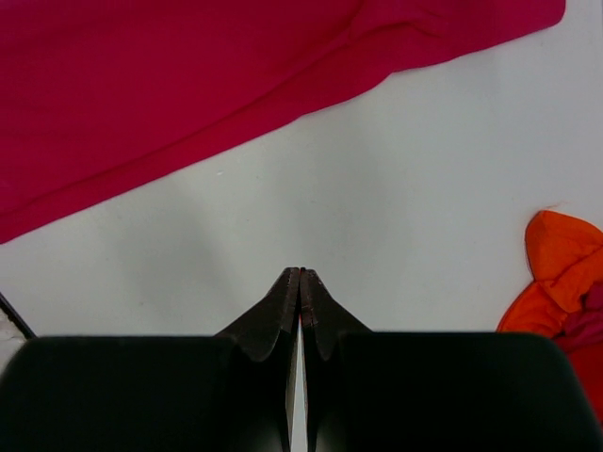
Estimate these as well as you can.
the depth at pixel x=248, y=205?
Answer:
Approximately 36.2 centimeters.
Is distance camera to the cloth at x=188, y=85 smaller than 20 centimeters? True or false?
Answer:
False.
Compare pixel x=299, y=115 with pixel x=103, y=133: which one is closer to the camera?
Answer:
Pixel x=103, y=133 is the nearer one.
Ranking pixel x=468, y=23 and pixel x=87, y=198 by distance from the camera, which comes out farther?
Answer:
I'd go with pixel x=468, y=23.
Pixel x=507, y=126 — depth?
Answer:
Approximately 43.1 centimeters.
